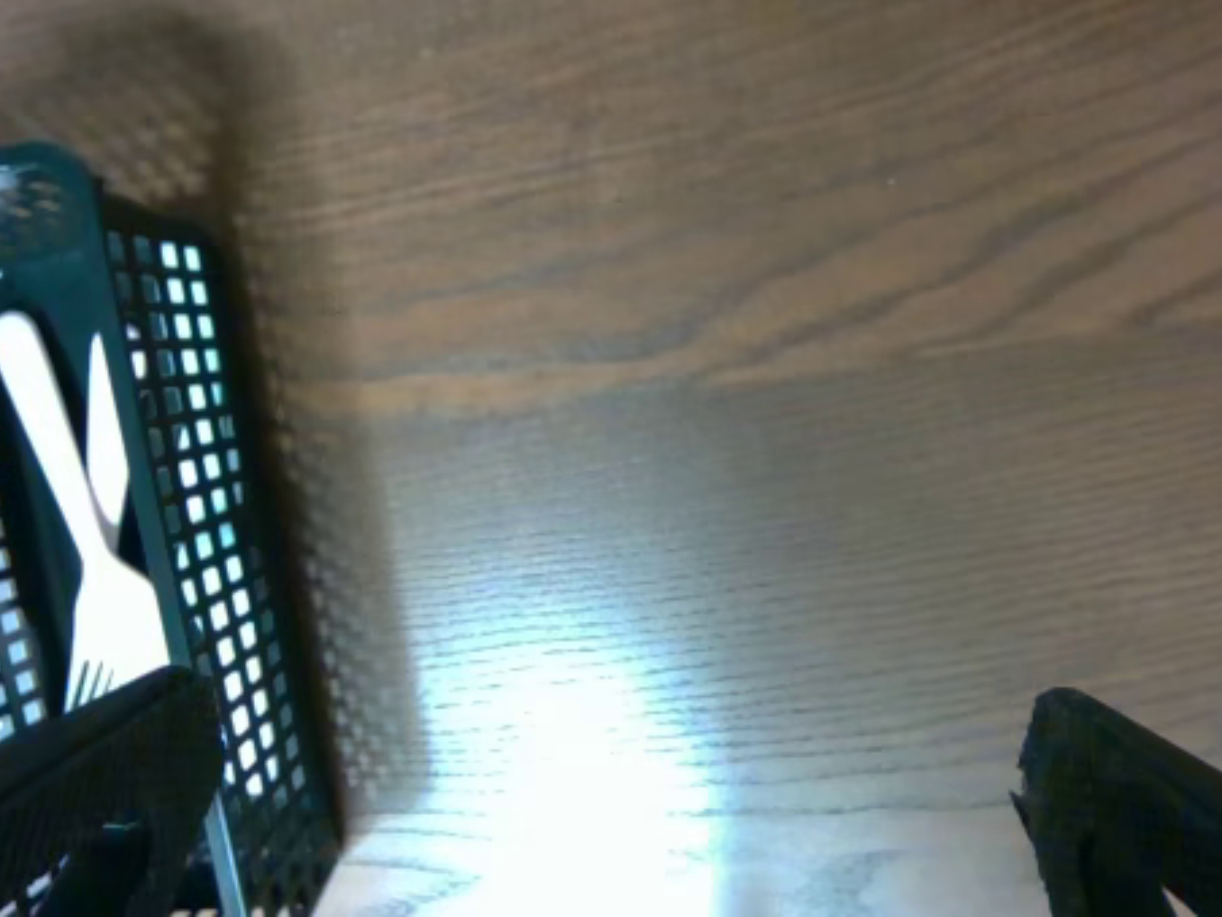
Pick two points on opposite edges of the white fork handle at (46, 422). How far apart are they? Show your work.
Actual span ≈ 10.2 cm
Edges: (4, 316), (102, 559)
Apparent span = √((102 − 4)² + (559 − 316)²) = 262 px
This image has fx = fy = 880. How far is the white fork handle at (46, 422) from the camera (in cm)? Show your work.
Distance = focal length × actual span / apparent span = 880 × 10.2 / 262 = 34.3 cm
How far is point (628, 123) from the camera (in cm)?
30.8
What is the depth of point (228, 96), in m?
0.328
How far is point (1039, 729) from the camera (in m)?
0.092
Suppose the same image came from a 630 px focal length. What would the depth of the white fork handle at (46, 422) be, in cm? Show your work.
Distance = focal length × actual span / apparent span = 630 × 10.2 / 262 = 24.5 cm
